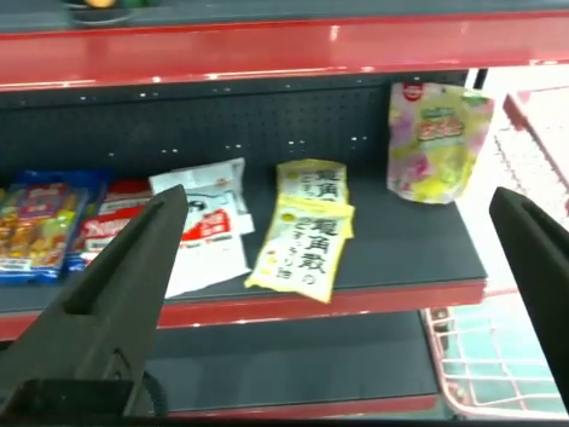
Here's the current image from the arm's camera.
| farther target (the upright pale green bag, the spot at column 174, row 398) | The spot at column 174, row 398. |
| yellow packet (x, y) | column 306, row 231 |
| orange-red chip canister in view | N. |
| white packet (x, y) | column 205, row 225 |
